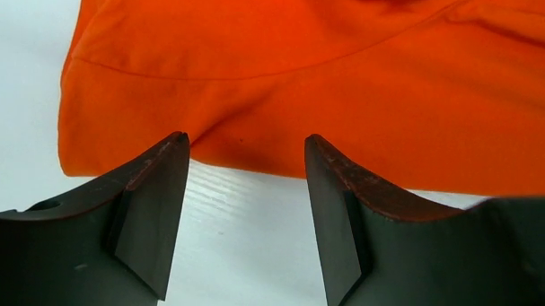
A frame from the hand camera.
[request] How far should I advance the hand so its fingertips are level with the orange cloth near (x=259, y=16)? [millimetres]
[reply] 78 mm
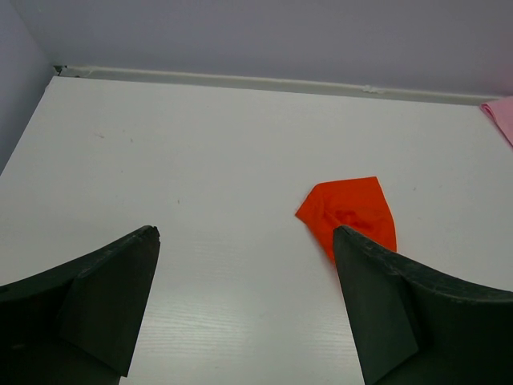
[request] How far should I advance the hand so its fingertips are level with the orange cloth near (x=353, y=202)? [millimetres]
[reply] 203 mm
